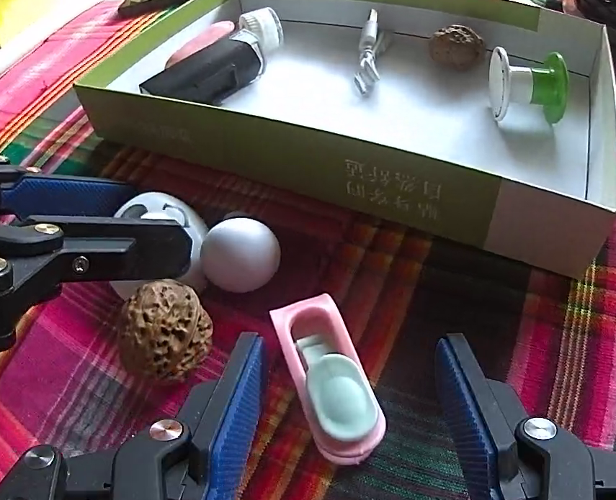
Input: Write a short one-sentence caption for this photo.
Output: Robot grippers reach over a plaid cloth scattered with small objects beside a shallow open box.
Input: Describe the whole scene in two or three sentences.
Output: Black gripper fingers with blue pads reach in over a colourful plaid cloth, where a pink and pale green item lies near a walnut and some white rounded objects. Behind them is a shallow box with green sides and a white inside. It holds a black item with a clear ridged cap, a white cable, another walnut and a green-and-white spool-shaped object.
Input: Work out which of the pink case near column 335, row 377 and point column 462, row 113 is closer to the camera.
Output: Should be the pink case near column 335, row 377.
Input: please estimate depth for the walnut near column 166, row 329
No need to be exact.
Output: Depth: 5 inches.
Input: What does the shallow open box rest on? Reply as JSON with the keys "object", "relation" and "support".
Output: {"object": "shallow open box", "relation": "on", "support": "plaid cloth"}
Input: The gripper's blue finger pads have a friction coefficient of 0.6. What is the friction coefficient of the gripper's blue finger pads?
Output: The blue finger pads have a friction coefficient of 0.6.
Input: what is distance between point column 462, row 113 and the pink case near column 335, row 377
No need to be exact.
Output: It's about 6 inches.
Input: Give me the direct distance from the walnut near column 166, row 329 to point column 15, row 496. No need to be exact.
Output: Estimated: 3 inches.
